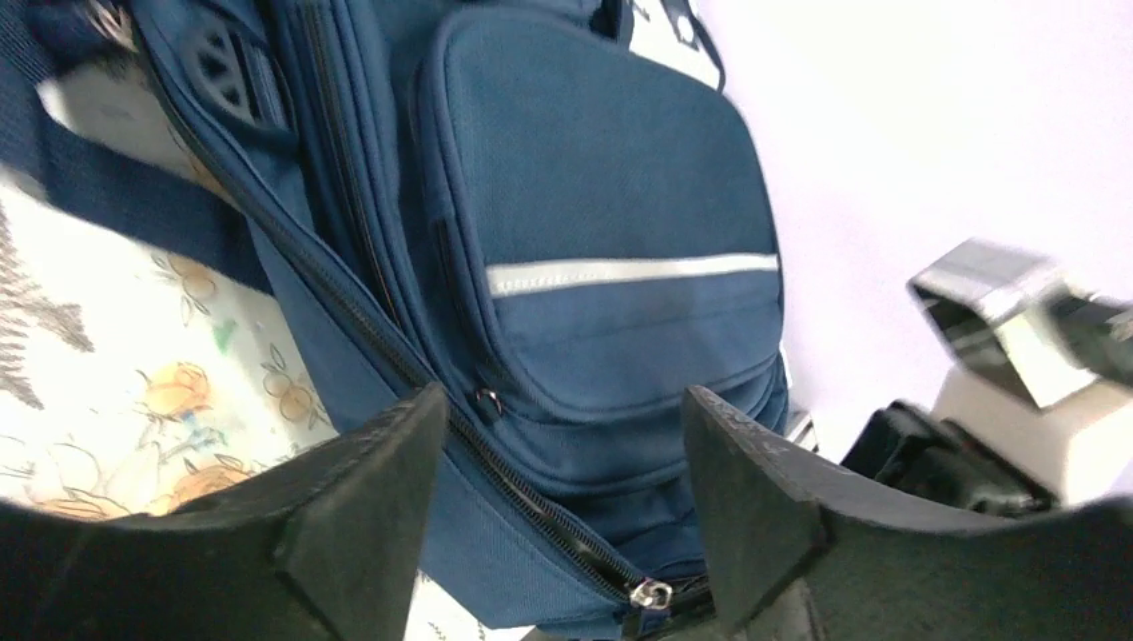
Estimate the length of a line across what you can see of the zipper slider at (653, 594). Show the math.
Actual span ≈ 1.5 cm
Opposite edges: (629, 594), (672, 594)
Span in the image = 672 − 629 = 43 px
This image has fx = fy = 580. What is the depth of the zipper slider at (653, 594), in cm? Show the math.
Depth = focal length × actual span / span in the image = 580 × 1.5 / 43 = 20.2 cm
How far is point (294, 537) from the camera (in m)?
0.069
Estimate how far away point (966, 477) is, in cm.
15.7
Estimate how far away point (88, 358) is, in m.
0.167
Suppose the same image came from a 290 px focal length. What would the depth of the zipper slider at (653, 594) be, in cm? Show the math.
Depth = focal length × actual span / span in the image = 290 × 1.5 / 43 = 10.1 cm
